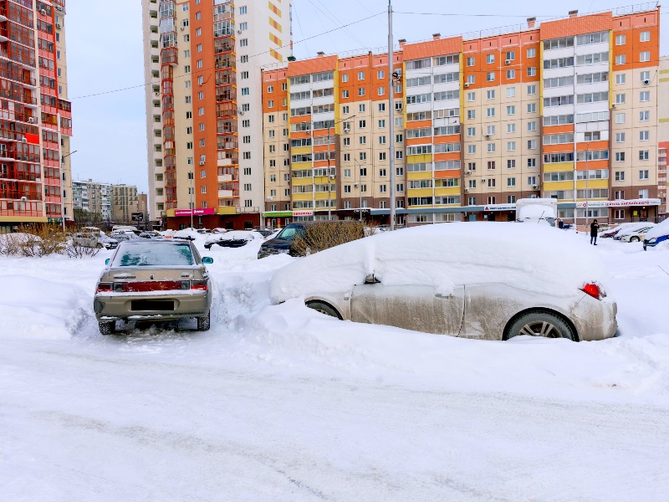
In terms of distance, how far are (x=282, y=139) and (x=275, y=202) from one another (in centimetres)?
994

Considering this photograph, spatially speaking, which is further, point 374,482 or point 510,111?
point 510,111

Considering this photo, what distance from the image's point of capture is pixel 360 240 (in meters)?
6.75

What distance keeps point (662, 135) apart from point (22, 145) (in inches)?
3347

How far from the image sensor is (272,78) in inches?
2780

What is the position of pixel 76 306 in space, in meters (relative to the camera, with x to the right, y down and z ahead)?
(-4.86, 1.05, 8.51)

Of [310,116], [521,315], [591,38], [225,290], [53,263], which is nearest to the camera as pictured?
[521,315]

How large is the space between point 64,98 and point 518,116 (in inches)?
2584

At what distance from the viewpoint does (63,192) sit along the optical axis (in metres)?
66.3

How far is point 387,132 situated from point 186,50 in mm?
35733

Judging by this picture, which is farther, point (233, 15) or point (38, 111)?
point (233, 15)

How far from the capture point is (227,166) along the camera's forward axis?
232 feet

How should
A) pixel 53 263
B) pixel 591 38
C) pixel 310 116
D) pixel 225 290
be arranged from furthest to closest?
pixel 310 116 > pixel 591 38 > pixel 53 263 > pixel 225 290

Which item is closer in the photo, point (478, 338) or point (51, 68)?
point (478, 338)

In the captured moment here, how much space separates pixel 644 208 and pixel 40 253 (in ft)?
202

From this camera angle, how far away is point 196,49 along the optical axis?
7172 cm

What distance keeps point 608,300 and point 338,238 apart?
897 cm

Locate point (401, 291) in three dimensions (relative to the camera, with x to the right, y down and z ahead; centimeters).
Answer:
(87, 52, 595)

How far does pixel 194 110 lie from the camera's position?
7289 cm

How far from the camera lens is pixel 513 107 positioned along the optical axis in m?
59.9

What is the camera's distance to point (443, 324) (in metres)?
5.70

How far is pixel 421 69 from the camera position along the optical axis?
61744 millimetres

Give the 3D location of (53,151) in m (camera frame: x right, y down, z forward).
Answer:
(-38.53, -13.60, 62.03)
